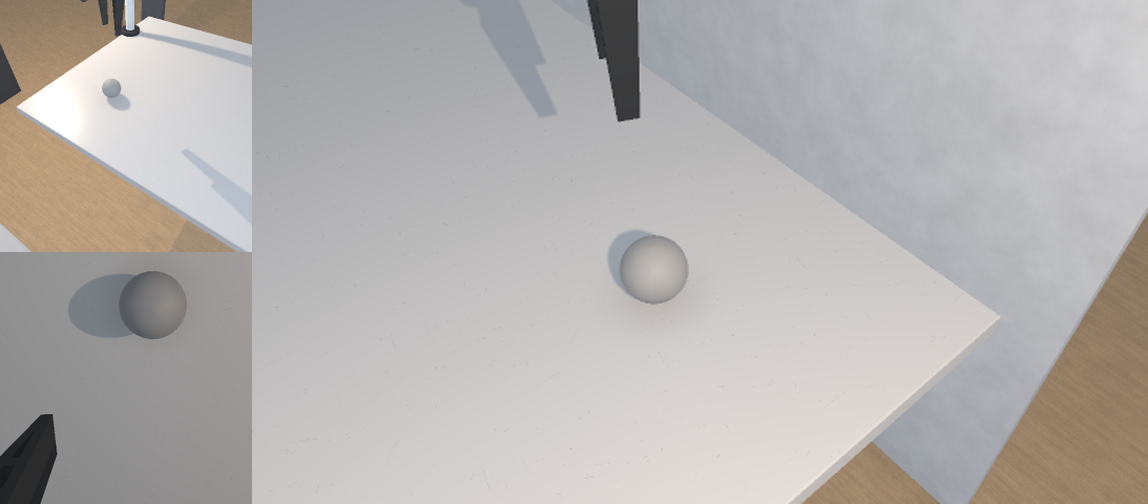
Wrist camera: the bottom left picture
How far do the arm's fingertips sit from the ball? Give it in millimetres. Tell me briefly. The straight-line distance between the gripper tips and the ball is 175 millimetres.
